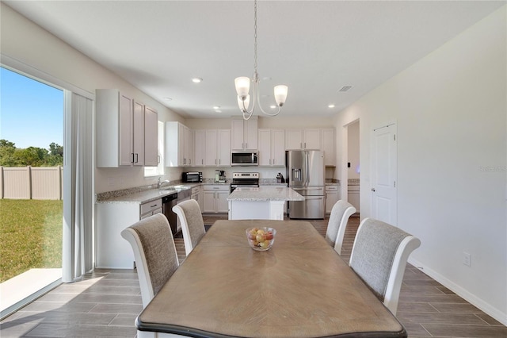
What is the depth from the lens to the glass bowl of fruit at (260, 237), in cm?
143.0
